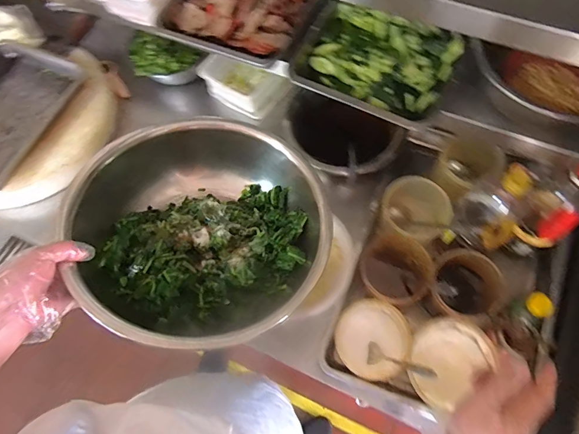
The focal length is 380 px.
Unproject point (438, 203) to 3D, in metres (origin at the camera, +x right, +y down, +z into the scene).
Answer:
(0.295, -0.026, 0.728)

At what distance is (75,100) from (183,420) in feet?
2.705

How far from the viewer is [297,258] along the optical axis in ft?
2.096

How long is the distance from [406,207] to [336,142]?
290mm

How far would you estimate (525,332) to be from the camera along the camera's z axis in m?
0.611

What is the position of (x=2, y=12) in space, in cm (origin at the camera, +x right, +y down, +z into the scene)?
(-83.4, -59.9, 115.9)

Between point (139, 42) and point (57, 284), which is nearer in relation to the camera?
point (57, 284)

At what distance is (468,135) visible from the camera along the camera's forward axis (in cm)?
74.3

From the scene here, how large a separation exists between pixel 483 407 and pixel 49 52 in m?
1.240

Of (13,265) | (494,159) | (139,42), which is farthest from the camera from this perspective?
(139,42)

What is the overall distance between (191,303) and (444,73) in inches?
24.04

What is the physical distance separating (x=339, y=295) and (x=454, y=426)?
0.324 metres

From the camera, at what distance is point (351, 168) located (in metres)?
0.798

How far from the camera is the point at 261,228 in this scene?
0.679 meters

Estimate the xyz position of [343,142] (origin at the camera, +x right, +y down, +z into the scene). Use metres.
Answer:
(0.144, -0.197, 0.984)

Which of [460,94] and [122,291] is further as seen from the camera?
[460,94]

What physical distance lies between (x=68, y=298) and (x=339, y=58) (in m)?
0.604

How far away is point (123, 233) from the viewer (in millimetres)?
632

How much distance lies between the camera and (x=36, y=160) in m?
0.907

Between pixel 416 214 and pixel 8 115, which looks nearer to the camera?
pixel 416 214

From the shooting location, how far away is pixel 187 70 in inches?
38.70

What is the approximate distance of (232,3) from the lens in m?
0.761

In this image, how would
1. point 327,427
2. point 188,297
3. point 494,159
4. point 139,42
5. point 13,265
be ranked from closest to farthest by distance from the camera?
point 13,265
point 188,297
point 494,159
point 139,42
point 327,427
